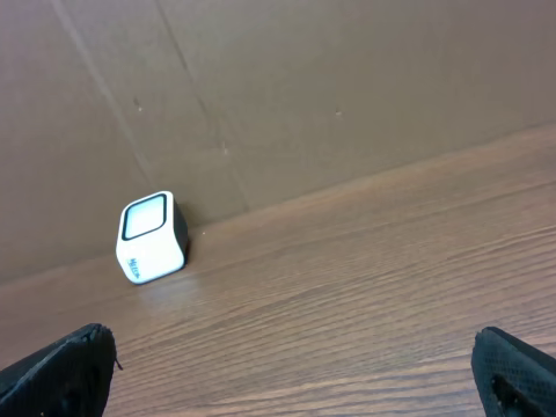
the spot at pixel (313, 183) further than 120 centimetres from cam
no
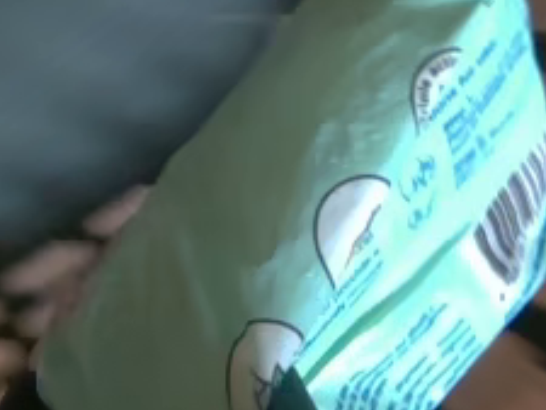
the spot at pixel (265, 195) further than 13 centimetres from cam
no
